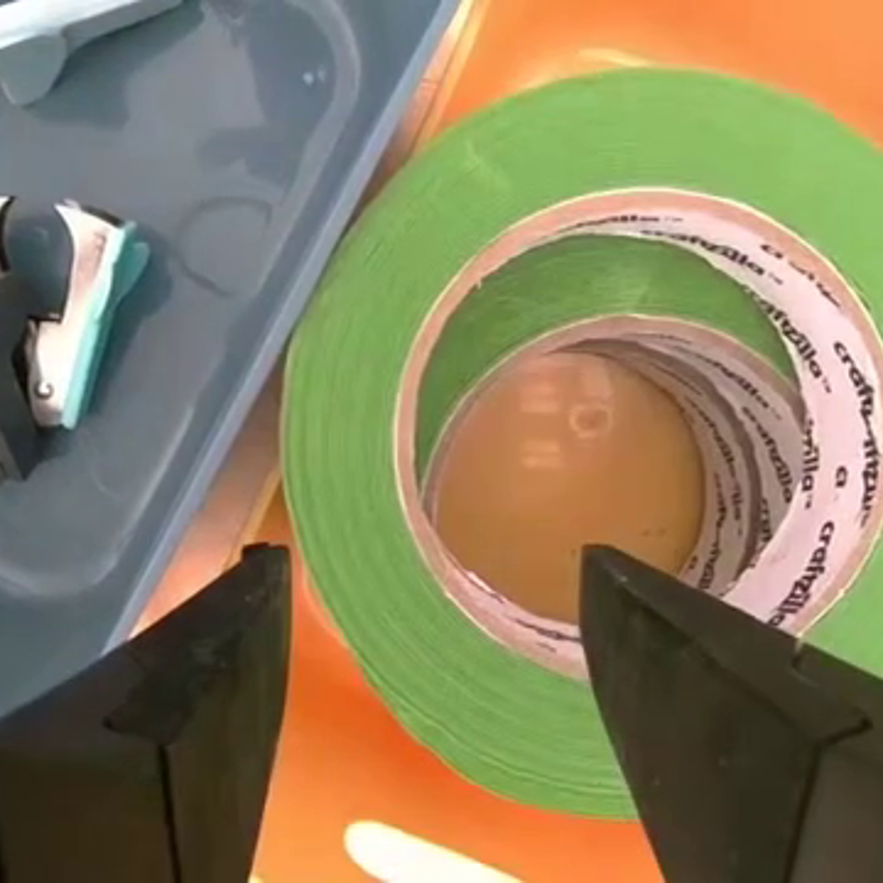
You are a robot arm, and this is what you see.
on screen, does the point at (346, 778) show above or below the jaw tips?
below
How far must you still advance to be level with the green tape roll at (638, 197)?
41 mm
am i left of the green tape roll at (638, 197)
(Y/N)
Y
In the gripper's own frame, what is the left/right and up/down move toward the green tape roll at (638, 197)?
right: 34 mm / up: 50 mm
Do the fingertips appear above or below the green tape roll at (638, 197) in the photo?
below
